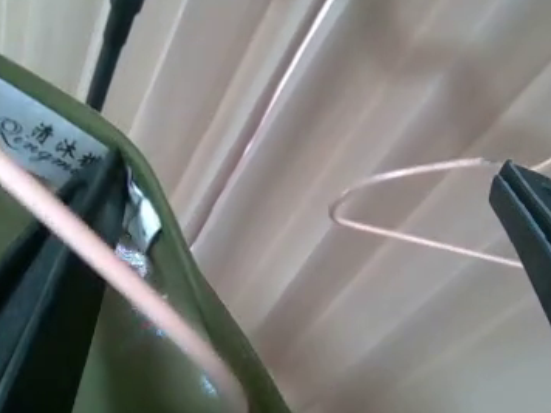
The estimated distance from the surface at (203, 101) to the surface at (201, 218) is 261 mm.
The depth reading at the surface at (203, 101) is 840 mm.
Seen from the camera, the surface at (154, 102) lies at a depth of 942 mm.
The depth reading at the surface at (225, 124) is 846 mm.
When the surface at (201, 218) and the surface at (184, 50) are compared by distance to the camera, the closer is the surface at (184, 50).
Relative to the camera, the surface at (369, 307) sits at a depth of 914 mm.
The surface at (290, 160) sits 819 mm from the camera.
